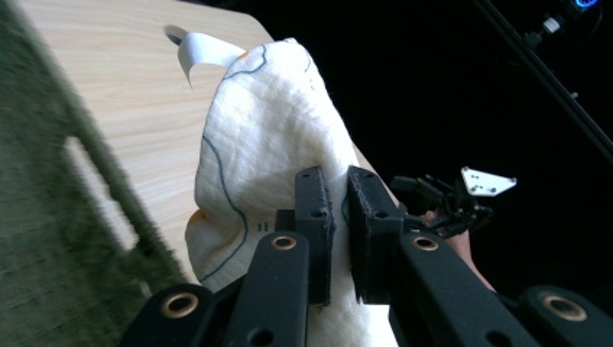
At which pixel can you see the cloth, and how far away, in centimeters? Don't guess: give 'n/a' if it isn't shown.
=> [260, 145], 10.4 cm
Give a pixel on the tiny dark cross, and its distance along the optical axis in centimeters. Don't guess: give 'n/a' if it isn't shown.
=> n/a
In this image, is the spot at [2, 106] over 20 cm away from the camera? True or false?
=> true
